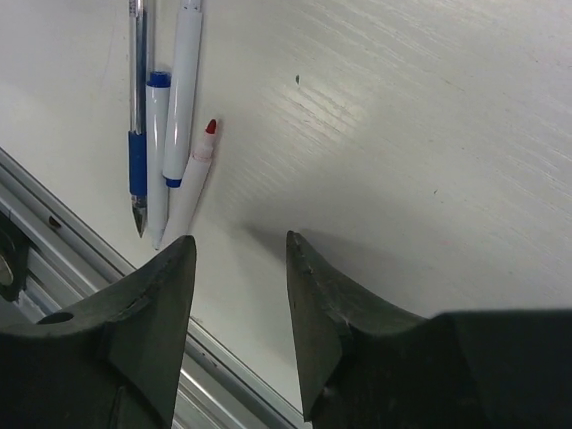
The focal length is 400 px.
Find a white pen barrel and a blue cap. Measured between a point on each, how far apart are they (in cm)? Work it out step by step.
White pen barrel: at (188, 23), depth ≈ 14.4 cm
Blue cap: at (159, 79), depth ≈ 15.6 cm
Gap across the image ≈ 2.2 cm
Depth gap = 15.6 - 14.4 = 1.2 cm
Distance = sqrt(gap across the image^2 + depth gap^2) = sqrt(2.2^2 + 1.2^2) = 2.5 cm
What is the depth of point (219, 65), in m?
0.145
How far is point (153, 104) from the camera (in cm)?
16.1
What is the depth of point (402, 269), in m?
0.133
